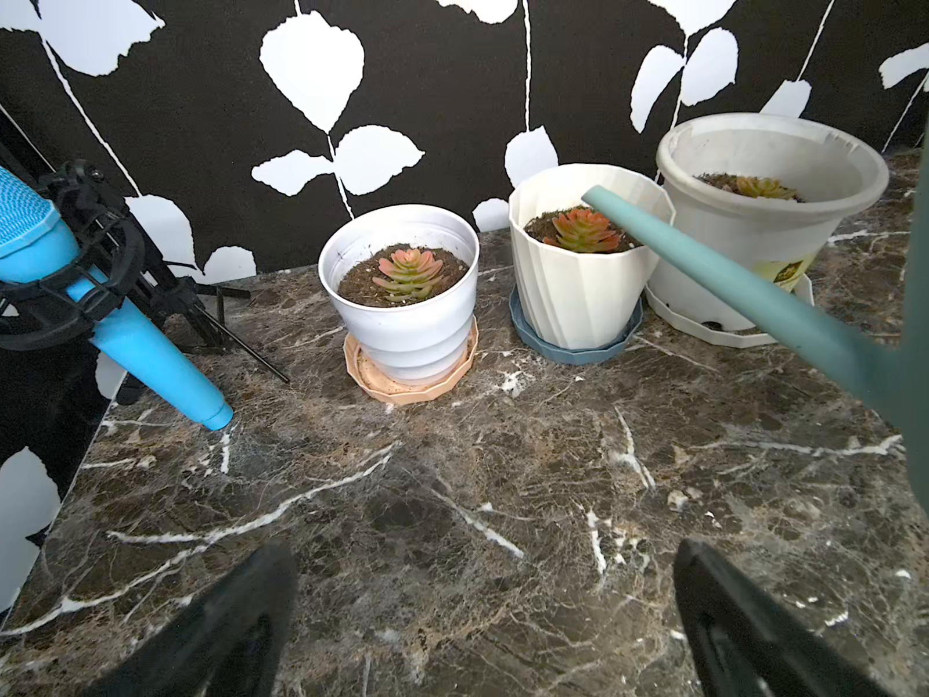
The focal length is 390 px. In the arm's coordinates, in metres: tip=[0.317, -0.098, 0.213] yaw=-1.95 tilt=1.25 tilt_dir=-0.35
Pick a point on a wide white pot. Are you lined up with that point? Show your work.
Wide white pot: pixel (412, 340)
Going straight down, the gripper lands at: (505, 672)
Gap right in the image ≈ -0.062 m
Gap up in the image ≈ 0.182 m
Image right, in the arm's axes = (cos(yaw), sin(yaw)) = (cos(-1.95), sin(-1.95)) = (-0.370, -0.929)
Image up, in the arm's axes = (-sin(yaw), cos(yaw)) = (0.929, -0.370)
Move = gap right × image right + gap up × image up = -0.062 × (-0.370, -0.929) + 0.182 × (0.929, -0.370) = (0.192, -0.010) m
Target = tip + move = (0.317, -0.098) + (0.192, -0.010) = (0.509, -0.108) m
Length of the move = √(0.192² + (-0.010)²) = 0.192 m
Lined up (within 0.02 m)? 0.192 ≥ 0.02, so no
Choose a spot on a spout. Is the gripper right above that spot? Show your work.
Spout: pixel (807, 335)
Going straight down, the gripper lands at: (505, 672)
Gap right in the image ≈ 0.147 m
Gap up in the image ≈ 0.095 m
Image right, in the arm's axes = (cos(yaw), sin(yaw)) = (cos(-1.95), sin(-1.95)) = (-0.370, -0.929)
Image up, in the arm's axes = (-sin(yaw), cos(yaw)) = (0.929, -0.370)
Move = gap right × image right + gap up × image up = 0.147 × (-0.370, -0.929) + 0.095 × (0.929, -0.370) = (0.034, -0.172) m
Target = tip + move = (0.317, -0.098) + (0.034, -0.172) = (0.351, -0.270) m
Length of the move = √(0.034² + (-0.172)²) = 0.175 m
Lined up (within 0.02 m)? 0.175 ≥ 0.02, so no
